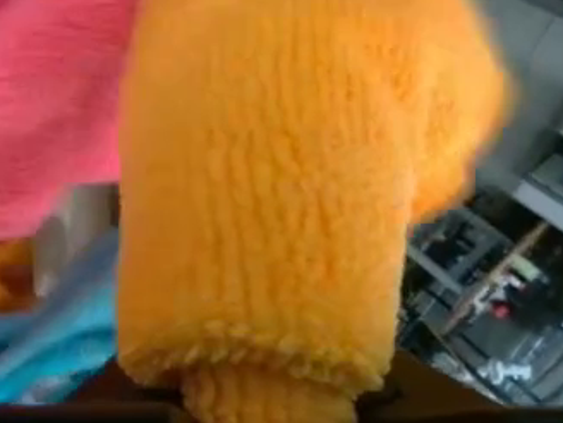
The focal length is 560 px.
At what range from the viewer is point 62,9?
14.5 cm

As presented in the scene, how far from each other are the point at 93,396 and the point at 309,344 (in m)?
0.025

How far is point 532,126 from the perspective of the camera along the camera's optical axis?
417.6 cm

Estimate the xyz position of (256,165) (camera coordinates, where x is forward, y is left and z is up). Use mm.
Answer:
(77, 4, 6)

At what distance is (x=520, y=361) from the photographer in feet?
13.331

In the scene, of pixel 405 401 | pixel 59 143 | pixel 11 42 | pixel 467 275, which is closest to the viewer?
pixel 405 401

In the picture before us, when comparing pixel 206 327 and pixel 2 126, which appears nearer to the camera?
pixel 206 327

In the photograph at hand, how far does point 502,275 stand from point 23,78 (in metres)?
4.293

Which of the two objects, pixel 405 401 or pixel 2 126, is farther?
pixel 2 126

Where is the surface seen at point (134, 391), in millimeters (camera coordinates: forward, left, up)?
(60, 16, -20)

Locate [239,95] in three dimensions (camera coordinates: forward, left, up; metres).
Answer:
(0.081, 0.006, 0.017)

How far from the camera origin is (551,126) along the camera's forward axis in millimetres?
4366

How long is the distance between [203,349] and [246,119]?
0.033 meters

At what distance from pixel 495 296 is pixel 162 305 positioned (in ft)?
14.312

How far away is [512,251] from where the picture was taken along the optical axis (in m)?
4.048

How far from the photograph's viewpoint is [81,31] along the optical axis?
150mm

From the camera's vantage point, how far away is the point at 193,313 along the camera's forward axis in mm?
68

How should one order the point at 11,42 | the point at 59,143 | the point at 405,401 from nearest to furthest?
the point at 405,401, the point at 11,42, the point at 59,143

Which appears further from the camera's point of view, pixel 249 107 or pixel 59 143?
pixel 59 143

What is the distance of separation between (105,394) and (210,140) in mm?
37

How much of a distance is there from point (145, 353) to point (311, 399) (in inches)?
0.80

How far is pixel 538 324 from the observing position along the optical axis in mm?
4082

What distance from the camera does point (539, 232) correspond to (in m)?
4.398
